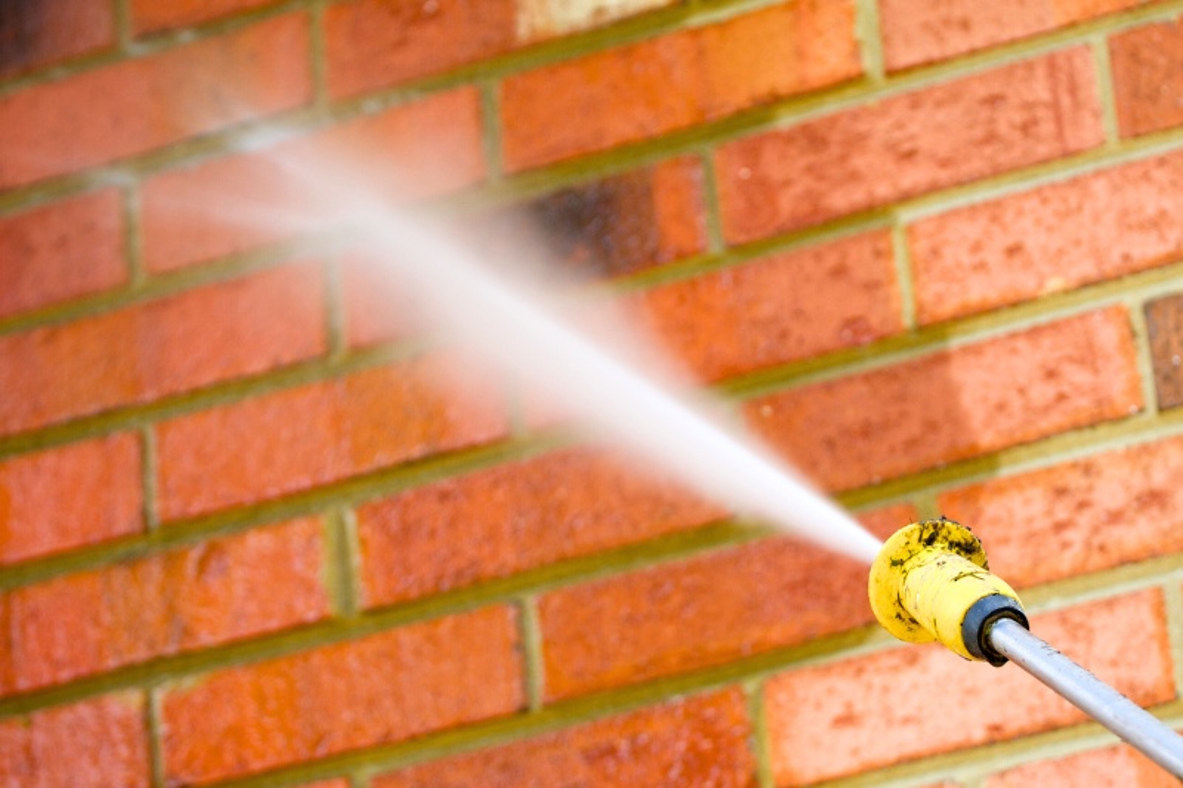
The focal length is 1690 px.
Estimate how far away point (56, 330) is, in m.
1.008
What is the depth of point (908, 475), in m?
0.896
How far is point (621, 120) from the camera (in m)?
0.955
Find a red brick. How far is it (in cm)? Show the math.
Pixel: (956, 402)
Opposite edges: (772, 444), (1133, 361)
Size in the image = √((1133 − 772)² + (444 − 361)²) = 370 px
Actual size ≈ 19.6 cm
Distance = focal length × actual size / size in the image = 1690 × 19.6 / 370 = 89.5 cm
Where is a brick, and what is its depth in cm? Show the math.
Pixel: (954, 694)
Opposite edges: (771, 738), (1167, 640)
Size in the image = √((1167 − 771)² + (738 − 640)²) = 408 px
Actual size ≈ 21.1 cm
Distance = focal length × actual size / size in the image = 1690 × 21.1 / 408 = 87.4 cm
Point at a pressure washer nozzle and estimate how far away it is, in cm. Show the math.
Pixel: (941, 589)
Opposite edges: (883, 547), (1006, 660)
Size in the image = √((1006 − 883)² + (660 − 547)²) = 167 px
Actual size ≈ 6.8 cm
Distance = focal length × actual size / size in the image = 1690 × 6.8 / 167 = 68.8 cm
